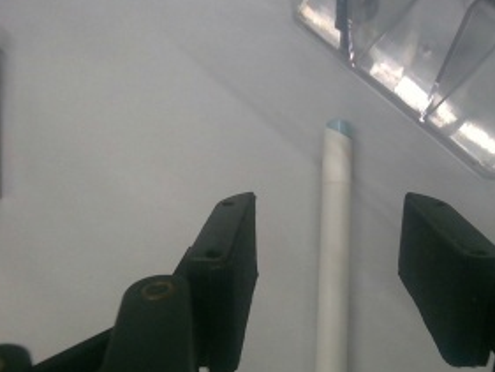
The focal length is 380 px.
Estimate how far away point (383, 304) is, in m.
0.160
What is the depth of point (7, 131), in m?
0.205
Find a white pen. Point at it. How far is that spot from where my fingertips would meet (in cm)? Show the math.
Where the fingertips would meet: pixel (319, 221), depth ≈ 11.2 cm
White pen: pixel (335, 252), depth ≈ 15.6 cm
Ahead = object depth - fingertip depth = 15.6 - 11.2 = 4.4 cm
Right of the fingertips ≈ 1.0 cm
Down from the fingertips ≈ 1.5 cm
Total distance = sqrt(ahead^2 + right^2 + down^2) = sqrt(4.4^2 + 1.0^2 + 1.5^2) = 4.8 cm
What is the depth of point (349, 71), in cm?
17.8
